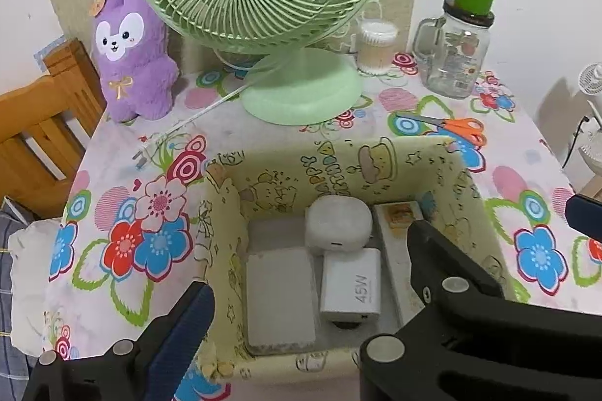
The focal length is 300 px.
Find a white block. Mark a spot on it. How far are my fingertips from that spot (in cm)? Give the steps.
Where the fingertips would meet: at (326, 280), depth ≈ 13.1 cm
White block: at (352, 275), depth ≈ 23.1 cm
Forward = object depth − fingertip depth = 23.1 − 13.1 = 10.0 cm
Right of the fingertips ≈ 2.0 cm
Down from the fingertips ≈ 2.3 cm
Straight-line distance = √(forward² + right² + down²) = √(10.0² + 2.0² + 2.3²) = 10.5 cm
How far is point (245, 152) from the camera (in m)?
0.218
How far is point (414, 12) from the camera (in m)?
0.425
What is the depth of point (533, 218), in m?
0.300
